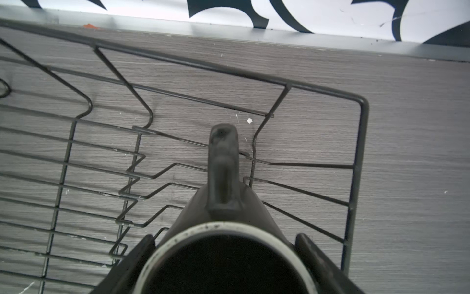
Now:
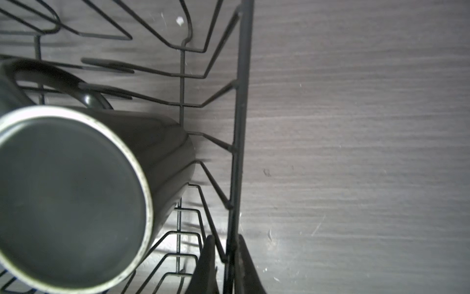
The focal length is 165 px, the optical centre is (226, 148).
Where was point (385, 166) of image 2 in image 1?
[397, 236]
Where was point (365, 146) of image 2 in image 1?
[381, 219]
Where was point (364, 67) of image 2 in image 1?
[375, 163]
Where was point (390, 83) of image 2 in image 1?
[393, 176]
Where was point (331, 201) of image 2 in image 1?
[361, 263]
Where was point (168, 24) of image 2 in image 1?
[241, 122]
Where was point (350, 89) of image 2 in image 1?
[368, 177]
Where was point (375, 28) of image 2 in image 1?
[379, 139]
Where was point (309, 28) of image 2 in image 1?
[339, 134]
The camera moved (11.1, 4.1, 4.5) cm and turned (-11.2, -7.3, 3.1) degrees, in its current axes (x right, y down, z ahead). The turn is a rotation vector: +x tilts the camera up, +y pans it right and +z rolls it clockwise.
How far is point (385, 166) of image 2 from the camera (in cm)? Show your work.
Same point in image 1: (397, 236)
Lens distortion: small, but non-square pixels can throw off triangulation
Depth by eye ≈ 17.8 cm
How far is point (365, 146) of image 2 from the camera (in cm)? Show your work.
Same point in image 1: (381, 219)
Lens distortion: small
With the camera's turn undone = (381, 219) rotated by (11.2, 7.3, -3.1) degrees = (417, 181)
Parallax in x = 417 − 365 = 52 px
Pixels from centre = 417 − 226 = 191 px
Depth = (focal length × move right − pixels from centre × move ahead) / parallax = (165 × 11.1 − 191 × 4.5) / 52 = (1831.5 − 859.5) / 52 = 972 / 52 = 18.7 cm
